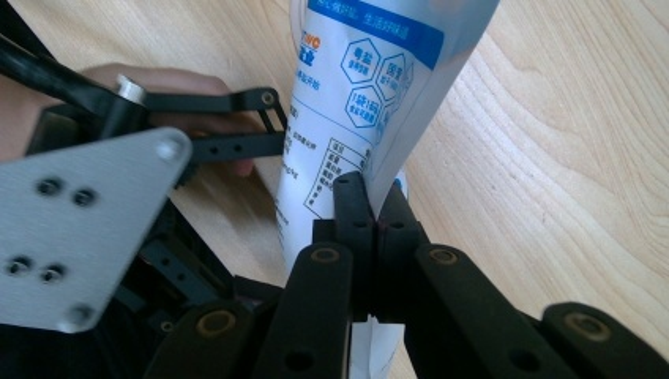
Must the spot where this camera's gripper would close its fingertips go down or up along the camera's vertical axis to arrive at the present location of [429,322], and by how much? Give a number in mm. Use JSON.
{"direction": "down", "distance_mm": 19}

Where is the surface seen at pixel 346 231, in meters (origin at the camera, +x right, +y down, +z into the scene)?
(0.003, 0.010, 0.080)

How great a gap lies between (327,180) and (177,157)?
0.055 m

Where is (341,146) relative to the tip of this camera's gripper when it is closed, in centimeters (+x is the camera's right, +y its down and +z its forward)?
(-0.6, -2.2, 1.2)

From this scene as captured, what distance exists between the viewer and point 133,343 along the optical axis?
28.4 cm

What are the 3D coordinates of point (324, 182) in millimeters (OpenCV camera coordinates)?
(-4, -3, 130)

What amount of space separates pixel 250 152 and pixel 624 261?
0.293m

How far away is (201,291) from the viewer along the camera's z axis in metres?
0.159

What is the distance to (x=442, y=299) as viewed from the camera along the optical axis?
6.0cm

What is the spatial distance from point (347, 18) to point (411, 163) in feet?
0.511

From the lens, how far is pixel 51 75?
12.3 centimetres

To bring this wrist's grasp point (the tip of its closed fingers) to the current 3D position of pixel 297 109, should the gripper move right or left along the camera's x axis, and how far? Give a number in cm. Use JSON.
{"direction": "left", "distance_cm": 2.3}

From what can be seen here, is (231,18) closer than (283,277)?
Yes

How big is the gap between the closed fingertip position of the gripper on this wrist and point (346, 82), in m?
0.042

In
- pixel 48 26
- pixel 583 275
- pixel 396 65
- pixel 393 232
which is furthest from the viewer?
pixel 583 275

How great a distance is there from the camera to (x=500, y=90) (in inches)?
9.53

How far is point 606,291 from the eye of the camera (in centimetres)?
26.7

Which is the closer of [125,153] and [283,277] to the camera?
[125,153]

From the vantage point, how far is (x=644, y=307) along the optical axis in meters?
0.270

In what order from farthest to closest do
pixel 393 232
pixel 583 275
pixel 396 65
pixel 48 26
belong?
pixel 583 275, pixel 48 26, pixel 396 65, pixel 393 232

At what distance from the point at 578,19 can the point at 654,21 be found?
2.05 inches

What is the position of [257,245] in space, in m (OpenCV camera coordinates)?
(-0.056, 0.042, 0.255)

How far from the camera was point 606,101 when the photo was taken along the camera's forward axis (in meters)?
0.245

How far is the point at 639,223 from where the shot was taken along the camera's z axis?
25.9 centimetres

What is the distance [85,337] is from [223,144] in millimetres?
229

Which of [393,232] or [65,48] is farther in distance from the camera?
[65,48]
